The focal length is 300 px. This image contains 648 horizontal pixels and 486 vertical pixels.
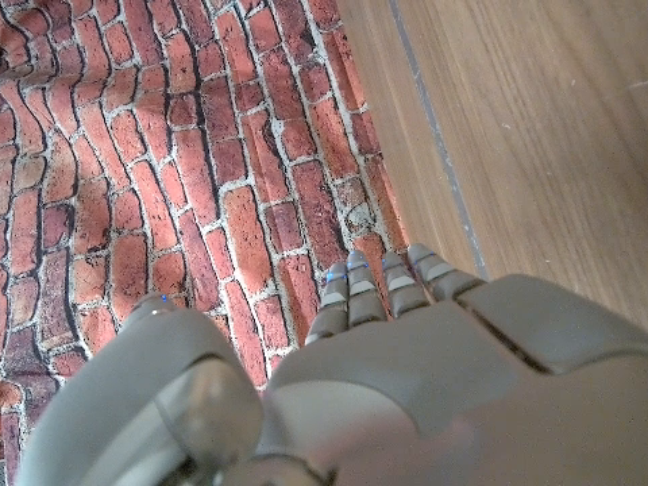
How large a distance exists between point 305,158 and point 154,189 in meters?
0.326

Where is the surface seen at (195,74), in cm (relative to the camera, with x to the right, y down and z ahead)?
(-29.8, -35.5, 69.4)

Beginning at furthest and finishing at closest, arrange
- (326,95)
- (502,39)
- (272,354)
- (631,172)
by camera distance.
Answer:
(326,95) > (272,354) > (502,39) > (631,172)

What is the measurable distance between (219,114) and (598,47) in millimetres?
611

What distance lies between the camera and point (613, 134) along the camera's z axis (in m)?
0.131

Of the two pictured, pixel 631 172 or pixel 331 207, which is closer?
pixel 631 172

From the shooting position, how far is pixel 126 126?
24.58 inches

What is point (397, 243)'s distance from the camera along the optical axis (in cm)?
56.3

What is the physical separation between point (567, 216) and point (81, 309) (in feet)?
2.298

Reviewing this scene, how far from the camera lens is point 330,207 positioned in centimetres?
55.6

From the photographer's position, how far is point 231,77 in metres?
0.676

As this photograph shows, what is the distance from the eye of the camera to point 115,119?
24.74 inches

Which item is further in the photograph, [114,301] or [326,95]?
[326,95]

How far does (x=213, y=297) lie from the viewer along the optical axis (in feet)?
1.898

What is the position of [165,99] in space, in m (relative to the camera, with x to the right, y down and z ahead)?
(-0.339, -0.281, 0.639)

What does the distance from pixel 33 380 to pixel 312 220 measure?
0.578 m

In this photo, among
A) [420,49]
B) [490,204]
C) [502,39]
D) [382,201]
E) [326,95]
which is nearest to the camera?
[502,39]

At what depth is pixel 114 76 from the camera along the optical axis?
2.335 feet

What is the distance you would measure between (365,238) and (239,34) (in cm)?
53.2

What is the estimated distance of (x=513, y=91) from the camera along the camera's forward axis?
183 millimetres

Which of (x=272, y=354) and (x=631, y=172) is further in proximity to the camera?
(x=272, y=354)

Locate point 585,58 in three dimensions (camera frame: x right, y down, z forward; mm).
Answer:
(112, -73, 134)

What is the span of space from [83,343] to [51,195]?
32.1 cm
